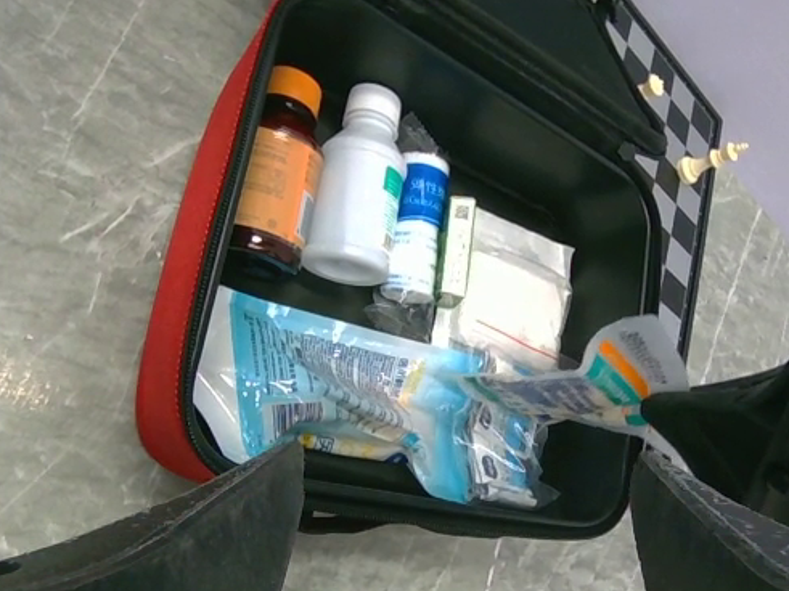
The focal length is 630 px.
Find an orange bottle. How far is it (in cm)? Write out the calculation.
Location: (280, 185)
Edge pixels: (261, 273), (305, 72)
Span in pixels = sqrt((305 - 261)^2 + (273 - 72)^2) = 206 px
Actual span: about 10.1 cm
Depth = focal length * actual span / span in pixels = 630 * 10.1 / 206 = 30.9 cm
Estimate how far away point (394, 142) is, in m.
0.344
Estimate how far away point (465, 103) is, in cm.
34.2
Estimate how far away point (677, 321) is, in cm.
55.6
